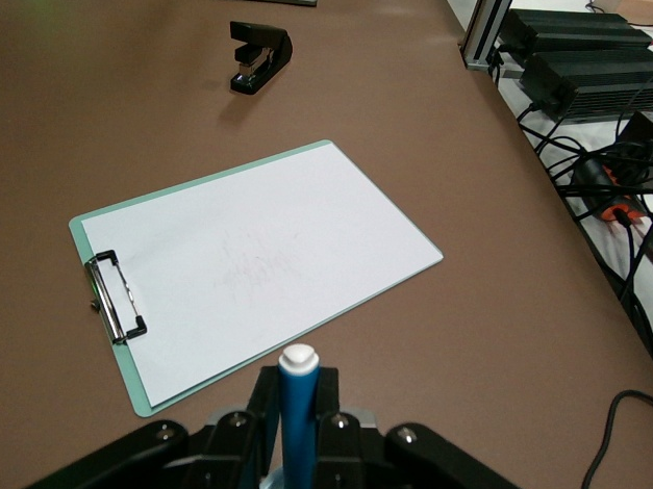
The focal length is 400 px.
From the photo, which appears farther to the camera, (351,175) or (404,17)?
(404,17)

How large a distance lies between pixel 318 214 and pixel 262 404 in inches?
12.39

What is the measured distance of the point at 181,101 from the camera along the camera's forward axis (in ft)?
1.79

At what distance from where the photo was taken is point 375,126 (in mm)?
557

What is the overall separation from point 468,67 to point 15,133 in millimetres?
679

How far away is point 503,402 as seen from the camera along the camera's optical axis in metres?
0.32

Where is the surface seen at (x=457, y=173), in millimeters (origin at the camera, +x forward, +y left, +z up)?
(510, -166, 90)

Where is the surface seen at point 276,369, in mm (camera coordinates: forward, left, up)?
(153, 19, -48)

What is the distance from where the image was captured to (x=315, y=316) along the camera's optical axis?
353 millimetres

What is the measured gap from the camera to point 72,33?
2.083ft

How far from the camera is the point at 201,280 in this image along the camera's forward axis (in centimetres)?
36.4

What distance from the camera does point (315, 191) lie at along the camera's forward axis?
0.46 metres

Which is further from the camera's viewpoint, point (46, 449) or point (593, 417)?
point (593, 417)

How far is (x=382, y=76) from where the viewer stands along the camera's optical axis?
64.9cm

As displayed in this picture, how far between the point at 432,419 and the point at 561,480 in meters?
0.10

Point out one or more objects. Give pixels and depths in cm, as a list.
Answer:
- blue marker [298, 412]: 14.5 cm

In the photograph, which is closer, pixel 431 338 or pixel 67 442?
pixel 67 442

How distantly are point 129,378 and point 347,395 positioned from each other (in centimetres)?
16.7
